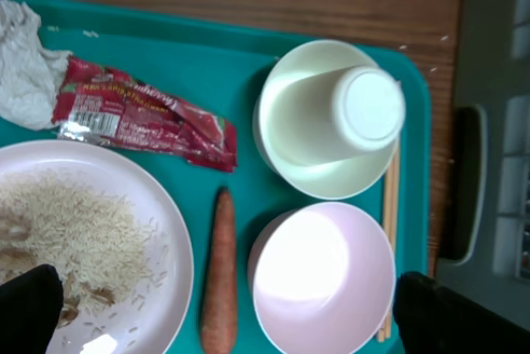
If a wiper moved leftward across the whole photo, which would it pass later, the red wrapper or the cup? the red wrapper
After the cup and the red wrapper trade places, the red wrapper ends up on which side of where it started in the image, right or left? right
